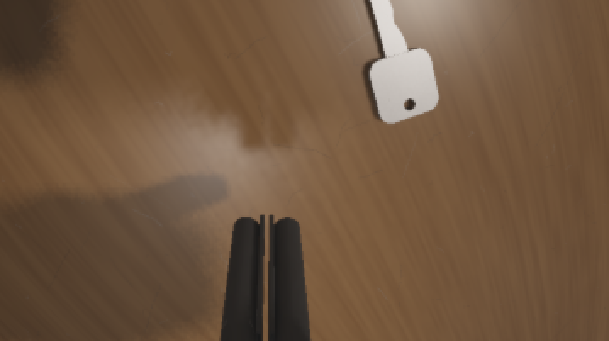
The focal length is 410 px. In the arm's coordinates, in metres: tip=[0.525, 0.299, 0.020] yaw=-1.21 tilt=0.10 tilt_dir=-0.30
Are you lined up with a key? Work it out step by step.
Key: pixel (397, 61)
Spot straight below the gripper: (260, 172)
Gap right in the image ~ 0.041 m
Gap up in the image ~ 0.038 m
Image right, in the arm's axes = (cos(yaw), sin(yaw)) = (cos(-1.21), sin(-1.21)) = (0.353, -0.936)
Image up, in the arm's axes = (-sin(yaw), cos(yaw)) = (0.936, 0.353)
Move = gap right * image right + gap up * image up = 0.041 * (0.353, -0.936) + 0.038 * (0.936, 0.353) = (0.050, -0.025) m
Target = tip + move = (0.525, 0.299) + (0.050, -0.025) = (0.575, 0.274) m
Length of the move = sqrt(0.050**2 + (-0.025)**2) = 0.056 m
Lined up (within 0.02 m)? 0.056 >= 0.02, so no
